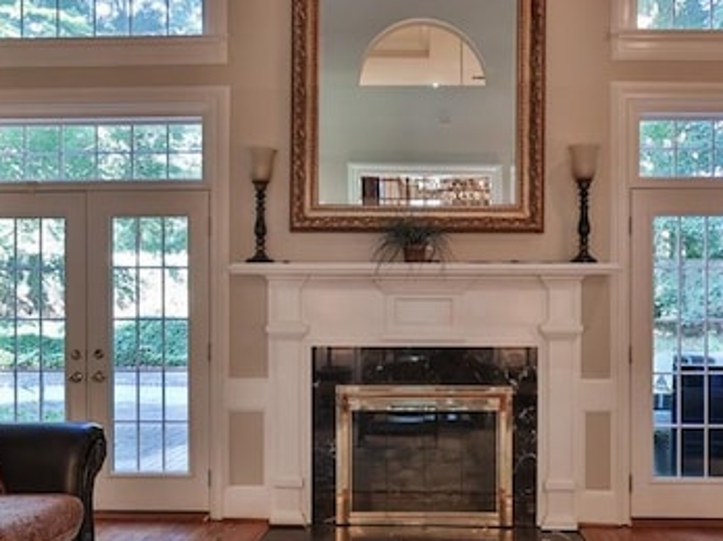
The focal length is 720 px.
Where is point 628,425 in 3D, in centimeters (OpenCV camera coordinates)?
(164, 95, 427)

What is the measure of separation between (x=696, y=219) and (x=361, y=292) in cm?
212

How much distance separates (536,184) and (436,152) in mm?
635

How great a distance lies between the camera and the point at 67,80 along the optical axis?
467 centimetres

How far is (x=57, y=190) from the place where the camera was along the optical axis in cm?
466

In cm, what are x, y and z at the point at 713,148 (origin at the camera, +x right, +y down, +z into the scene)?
(220, -76, 441)

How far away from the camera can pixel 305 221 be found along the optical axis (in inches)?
175

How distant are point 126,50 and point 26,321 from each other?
71.2 inches

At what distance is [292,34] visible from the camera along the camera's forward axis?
14.8ft

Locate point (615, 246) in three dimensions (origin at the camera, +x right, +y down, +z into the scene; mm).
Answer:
(1561, -145, 4338)

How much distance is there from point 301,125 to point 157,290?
136 centimetres

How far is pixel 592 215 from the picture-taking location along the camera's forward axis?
4353 mm

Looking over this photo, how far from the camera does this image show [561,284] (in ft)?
13.7

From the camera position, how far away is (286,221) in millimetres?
4487

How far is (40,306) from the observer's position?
465 cm

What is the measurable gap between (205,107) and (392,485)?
2594 millimetres

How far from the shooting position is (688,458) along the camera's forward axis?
4.27 meters

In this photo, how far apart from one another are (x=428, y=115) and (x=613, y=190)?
1222mm
